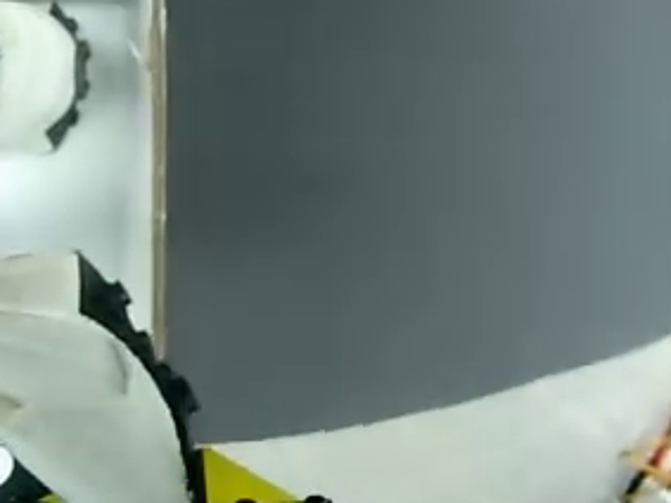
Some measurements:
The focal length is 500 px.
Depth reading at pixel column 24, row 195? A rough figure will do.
Looking through the camera, pixel column 24, row 195 is about 0.25 m away.

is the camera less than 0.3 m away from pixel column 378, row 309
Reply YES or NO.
NO

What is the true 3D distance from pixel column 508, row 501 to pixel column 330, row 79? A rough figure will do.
The distance from pixel column 508, row 501 to pixel column 330, row 79 is 2.68 m.

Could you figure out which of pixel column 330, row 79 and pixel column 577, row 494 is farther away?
In this photo, of pixel column 330, row 79 and pixel column 577, row 494, the more distant one is pixel column 577, row 494.

